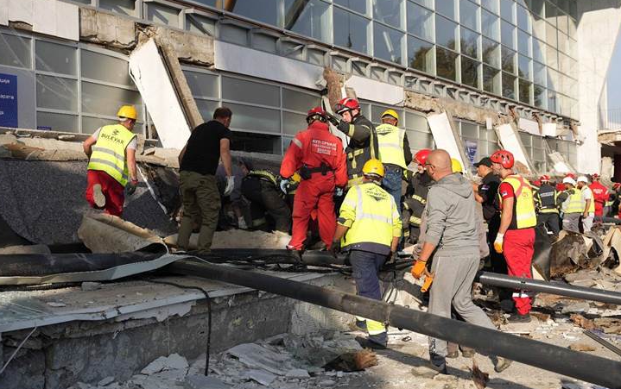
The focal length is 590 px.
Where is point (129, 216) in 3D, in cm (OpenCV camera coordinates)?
(-244, 29, 789)

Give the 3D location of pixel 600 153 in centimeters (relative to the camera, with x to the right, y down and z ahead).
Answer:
(1602, -229, 3220)

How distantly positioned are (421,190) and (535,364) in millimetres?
5599

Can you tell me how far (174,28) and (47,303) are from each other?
27.5 ft

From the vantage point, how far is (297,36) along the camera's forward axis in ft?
46.2

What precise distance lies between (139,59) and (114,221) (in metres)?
5.56

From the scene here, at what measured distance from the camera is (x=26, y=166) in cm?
724

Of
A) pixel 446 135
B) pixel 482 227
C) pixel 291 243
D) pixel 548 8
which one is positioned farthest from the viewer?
pixel 548 8

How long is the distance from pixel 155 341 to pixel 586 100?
1235 inches

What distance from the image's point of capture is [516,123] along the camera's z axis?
24319mm

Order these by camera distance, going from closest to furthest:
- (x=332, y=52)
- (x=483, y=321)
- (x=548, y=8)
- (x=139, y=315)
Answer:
1. (x=139, y=315)
2. (x=483, y=321)
3. (x=332, y=52)
4. (x=548, y=8)

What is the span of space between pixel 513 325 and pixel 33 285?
5.03m

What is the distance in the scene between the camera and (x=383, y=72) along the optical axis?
1717cm

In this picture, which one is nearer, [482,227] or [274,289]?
[274,289]

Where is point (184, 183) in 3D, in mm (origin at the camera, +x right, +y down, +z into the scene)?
(-1394, -124, 6482)

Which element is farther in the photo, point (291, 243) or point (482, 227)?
point (291, 243)

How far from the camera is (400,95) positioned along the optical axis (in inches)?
691

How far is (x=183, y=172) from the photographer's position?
6.50 meters

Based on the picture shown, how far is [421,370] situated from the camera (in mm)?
4924

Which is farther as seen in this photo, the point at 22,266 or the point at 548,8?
the point at 548,8

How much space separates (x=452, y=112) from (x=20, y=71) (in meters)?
14.3

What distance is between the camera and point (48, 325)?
359 cm

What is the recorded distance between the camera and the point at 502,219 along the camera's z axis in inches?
263
